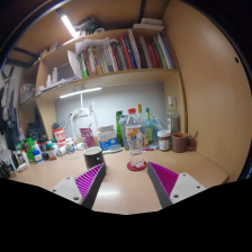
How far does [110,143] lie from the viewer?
0.678 m

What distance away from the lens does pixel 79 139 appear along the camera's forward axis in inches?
29.58

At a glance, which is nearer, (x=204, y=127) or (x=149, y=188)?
(x=149, y=188)

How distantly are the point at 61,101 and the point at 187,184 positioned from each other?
1.106 meters

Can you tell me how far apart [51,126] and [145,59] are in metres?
0.899

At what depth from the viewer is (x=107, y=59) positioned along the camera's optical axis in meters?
0.500

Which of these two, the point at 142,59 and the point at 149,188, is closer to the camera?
the point at 149,188

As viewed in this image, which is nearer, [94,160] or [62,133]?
[94,160]

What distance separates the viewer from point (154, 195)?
9.46 inches

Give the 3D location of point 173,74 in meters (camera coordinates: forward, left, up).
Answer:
(0.539, -0.316, 0.339)

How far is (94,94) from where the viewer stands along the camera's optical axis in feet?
2.813

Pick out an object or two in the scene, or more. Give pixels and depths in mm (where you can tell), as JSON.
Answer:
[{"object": "dark cup", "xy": [92, 157], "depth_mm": 386}, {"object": "wooden desk", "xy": [124, 194], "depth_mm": 266}, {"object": "clear bottle", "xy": [135, 135]}]

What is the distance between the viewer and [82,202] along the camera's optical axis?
0.177ft

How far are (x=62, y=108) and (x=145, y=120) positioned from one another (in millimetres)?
824

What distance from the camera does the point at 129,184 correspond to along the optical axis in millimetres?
316

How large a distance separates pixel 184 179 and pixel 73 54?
0.850m

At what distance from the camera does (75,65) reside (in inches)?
19.68

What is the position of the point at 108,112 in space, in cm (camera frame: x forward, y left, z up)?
(88.8, 16.6, 12.4)
